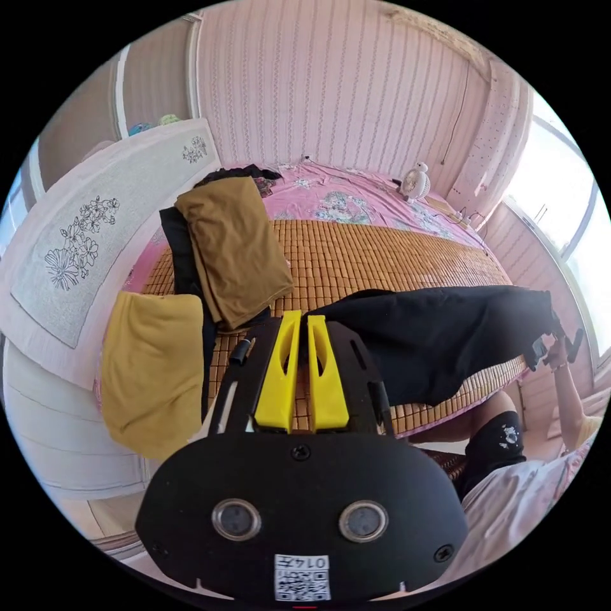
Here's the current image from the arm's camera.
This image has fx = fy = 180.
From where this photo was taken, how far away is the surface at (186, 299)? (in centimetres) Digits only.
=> 25.3
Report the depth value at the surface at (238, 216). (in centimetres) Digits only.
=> 36.3
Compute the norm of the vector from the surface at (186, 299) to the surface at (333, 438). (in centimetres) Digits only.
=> 29.6
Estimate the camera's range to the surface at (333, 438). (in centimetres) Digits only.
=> 4.9
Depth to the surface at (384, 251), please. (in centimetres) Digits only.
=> 68.8
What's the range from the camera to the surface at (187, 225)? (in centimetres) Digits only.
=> 33.1
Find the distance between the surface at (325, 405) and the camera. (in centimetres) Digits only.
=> 6.5
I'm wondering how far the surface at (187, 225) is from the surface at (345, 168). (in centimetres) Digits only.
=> 159.4
